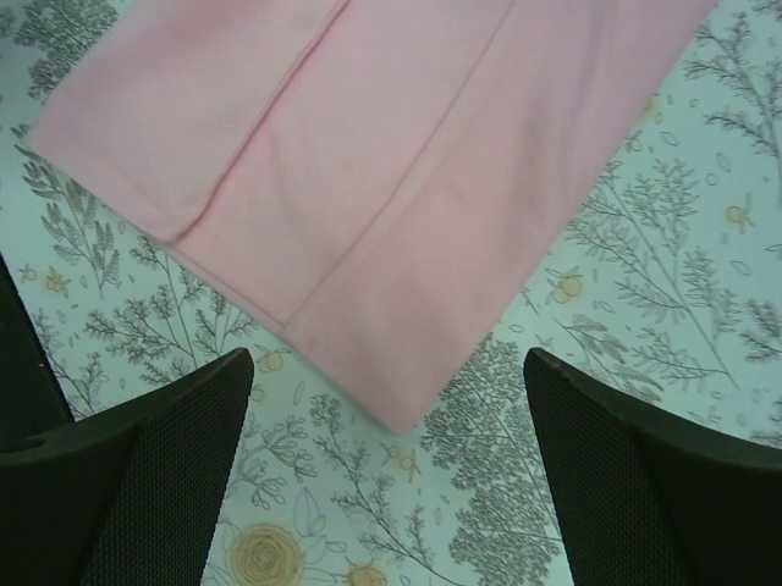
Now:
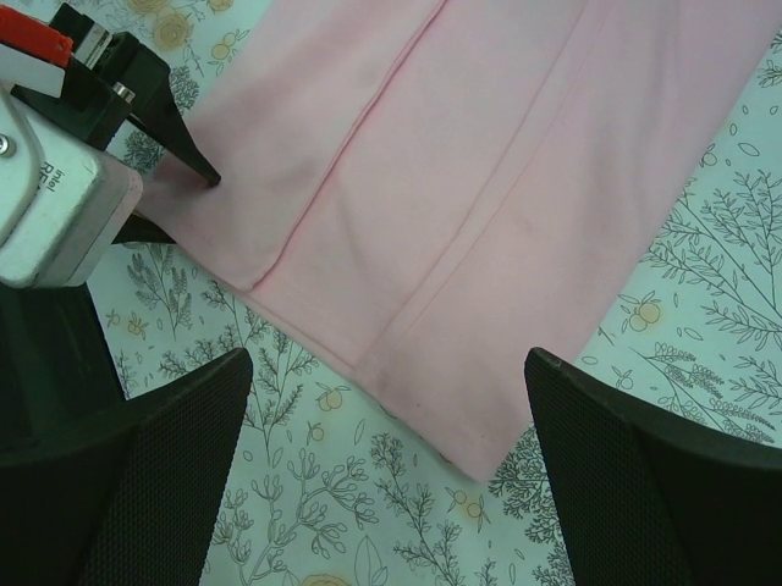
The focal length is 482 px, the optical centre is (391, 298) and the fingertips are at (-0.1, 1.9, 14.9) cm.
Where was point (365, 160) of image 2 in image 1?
[300, 110]
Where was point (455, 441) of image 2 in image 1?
[385, 400]
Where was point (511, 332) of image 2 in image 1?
[440, 298]
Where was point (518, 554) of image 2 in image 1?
[444, 500]
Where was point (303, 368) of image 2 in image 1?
[242, 330]
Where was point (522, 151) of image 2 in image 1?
[460, 120]
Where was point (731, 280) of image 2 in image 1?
[642, 259]
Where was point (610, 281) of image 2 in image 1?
[533, 253]
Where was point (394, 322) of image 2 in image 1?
[325, 283]
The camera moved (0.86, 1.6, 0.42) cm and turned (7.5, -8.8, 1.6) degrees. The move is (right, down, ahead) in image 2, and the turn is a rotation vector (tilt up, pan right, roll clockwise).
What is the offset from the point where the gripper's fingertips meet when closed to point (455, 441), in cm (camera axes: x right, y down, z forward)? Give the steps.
In image 1: (385, 400)
Lens distortion: small
Corrected for the turn = (385, 400) rotated by (-7.5, 8.8, -1.6) degrees = (465, 469)
Disparity in y = 469 − 441 = 28 px
Pixels from centre = 469 − 298 = 171 px
Depth = (focal length × move down − pixels from centre × move ahead) / disparity = (482 × 1.6 − 171 × 0.42) / 28 = (771.2 − 71.82) / 28 = 699.38 / 28 = 25.0 cm
Right of the camera = (x − centre x) × depth / focal length = (455 − 391) × 25.0 / 482 = 3.3 cm
Down from the camera = (y − centre y) × depth / focal length = (441 − 298) × 25.0 / 482 = 7.4 cm
From the fingertips = (right, down, depth) − fingertips = (3.3, 7.4, 25.0) − (-0.1, 1.9, 14.9) = (3.4, 5.5, 10.1) cm
If I closed now, would that point be between the fingertips? no
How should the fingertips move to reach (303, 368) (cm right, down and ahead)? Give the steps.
In image 1: (242, 330)
Lens distortion: small
Corrected for the turn = (242, 330) rotated by (-7.5, 8.8, -1.6) degrees = (320, 395)
Disparity in y = 395 − 368 = 27 px
Pixels from centre = 395 − 298 = 97 px
Depth = (focal length × move down − pixels from centre × move ahead) / disparity = (482 × 1.6 − 97 × 0.42) / 27 = (771.2 − 40.74) / 27 = 730.46 / 27 = 27.1 cm
Right of the camera = (x − centre x) × depth / focal length = (303 − 391) × 27.1 / 482 = -4.9 cm
Down from the camera = (y − centre y) × depth / focal length = (368 − 298) × 27.1 / 482 = 3.9 cm
From the fingertips = (right, down, depth) − fingertips = (-4.9, 3.9, 27.1) − (-0.1, 1.9, 14.9) = (-4.8, 2.0, 12.2) cm
If I closed now, would that point be between the fingertips? no
